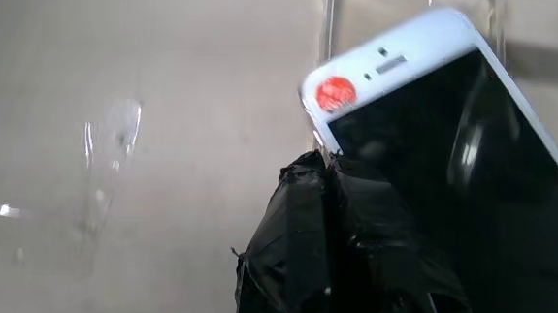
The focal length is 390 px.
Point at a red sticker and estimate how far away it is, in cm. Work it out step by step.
Location: (333, 92)
Endpoints: (318, 100), (352, 84)
Size in pixels = sqrt((352 - 318)^2 + (100 - 84)^2) = 38 px
True size ≈ 1.1 cm
Depth = focal length * true size / size in pixels = 390 * 1.1 / 38 = 11.3 cm
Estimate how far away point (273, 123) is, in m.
0.12
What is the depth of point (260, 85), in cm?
12.2
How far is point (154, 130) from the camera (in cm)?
12.0
